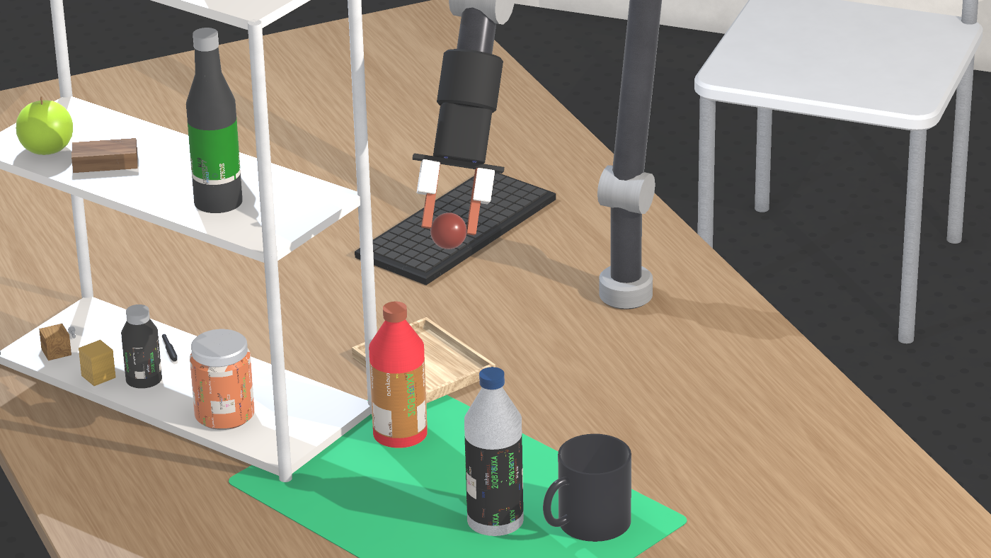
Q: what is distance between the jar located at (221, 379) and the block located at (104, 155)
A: 0.32 meters
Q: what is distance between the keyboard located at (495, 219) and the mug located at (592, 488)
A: 0.78 meters
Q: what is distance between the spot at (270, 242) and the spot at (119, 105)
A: 1.15 meters
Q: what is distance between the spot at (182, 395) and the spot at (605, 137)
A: 2.29 meters
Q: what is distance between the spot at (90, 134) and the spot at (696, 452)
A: 0.88 meters
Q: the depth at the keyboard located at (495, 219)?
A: 4.22 meters
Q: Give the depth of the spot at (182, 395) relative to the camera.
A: 3.85 meters
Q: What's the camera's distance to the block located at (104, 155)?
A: 3.72 meters
